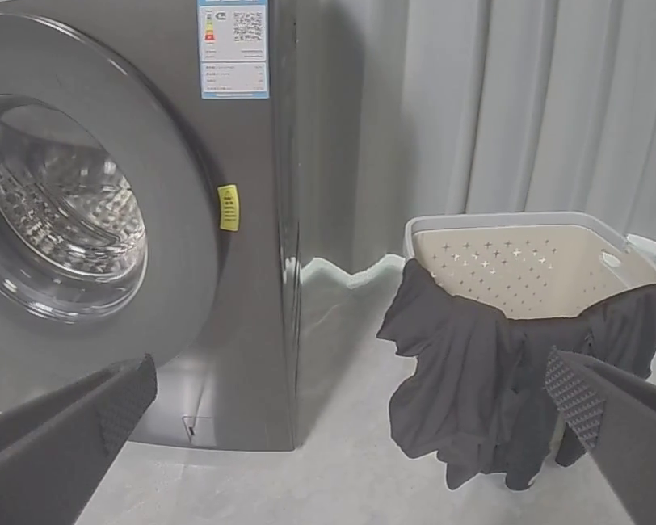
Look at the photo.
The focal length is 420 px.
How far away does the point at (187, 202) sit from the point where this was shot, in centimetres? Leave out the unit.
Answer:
40.6
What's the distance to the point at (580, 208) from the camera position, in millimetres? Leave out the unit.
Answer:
1127
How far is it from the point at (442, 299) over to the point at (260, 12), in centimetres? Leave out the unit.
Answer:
38.5
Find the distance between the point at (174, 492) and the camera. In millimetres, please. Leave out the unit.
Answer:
658
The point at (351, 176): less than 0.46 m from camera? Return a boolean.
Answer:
false
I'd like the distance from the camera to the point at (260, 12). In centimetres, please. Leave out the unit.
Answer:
33.8
